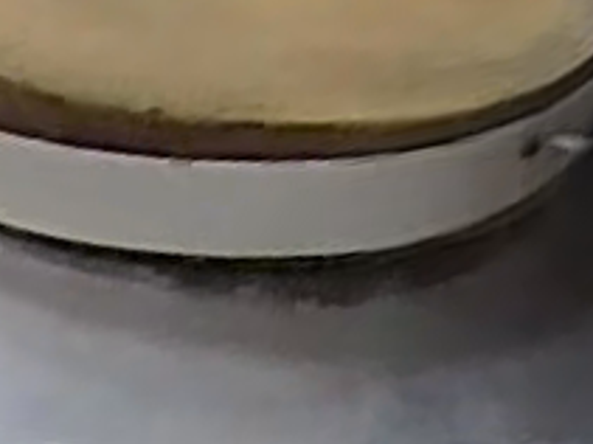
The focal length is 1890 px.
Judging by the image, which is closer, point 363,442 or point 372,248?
point 363,442

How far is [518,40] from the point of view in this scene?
38.24 inches

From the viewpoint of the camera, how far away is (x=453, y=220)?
0.915m

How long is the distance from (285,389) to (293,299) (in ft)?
0.214

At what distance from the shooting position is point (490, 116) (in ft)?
2.957

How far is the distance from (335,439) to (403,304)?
108 mm

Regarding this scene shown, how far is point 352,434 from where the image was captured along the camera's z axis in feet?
2.693

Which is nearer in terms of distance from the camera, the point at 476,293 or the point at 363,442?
the point at 363,442

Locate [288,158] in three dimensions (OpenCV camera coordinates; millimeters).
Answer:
(-4, -28, 856)

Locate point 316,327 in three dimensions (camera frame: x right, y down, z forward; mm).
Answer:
(9, 48, 877)

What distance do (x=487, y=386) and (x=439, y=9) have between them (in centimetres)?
22.8

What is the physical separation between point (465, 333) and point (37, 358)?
0.692 feet

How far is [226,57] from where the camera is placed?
0.902 meters

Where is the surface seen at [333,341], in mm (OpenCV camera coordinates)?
(16, 54, 871)

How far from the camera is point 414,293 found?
2.984ft

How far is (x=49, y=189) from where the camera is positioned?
0.859 m

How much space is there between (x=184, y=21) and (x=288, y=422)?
0.222 m

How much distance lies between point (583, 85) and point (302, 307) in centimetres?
18.6

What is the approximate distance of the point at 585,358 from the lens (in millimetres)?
897

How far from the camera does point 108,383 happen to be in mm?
797
